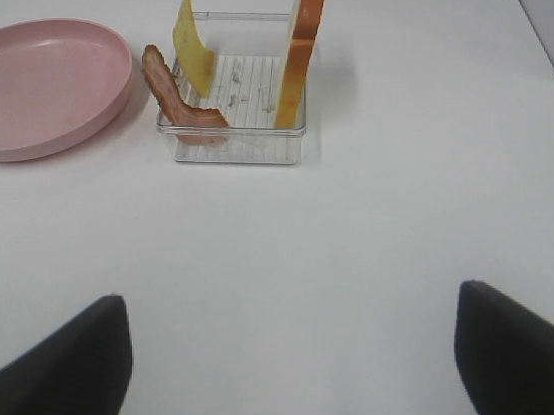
Tell me the along-axis distance from the gripper's tips to the bacon.
Options: 9.4 in | 20.7 in | 14.0 in | 30.7 in
-> 14.0 in
teleop check: sideways distance from claw to the bacon?
Options: left by 3.3 in | right by 3.3 in
-> left by 3.3 in
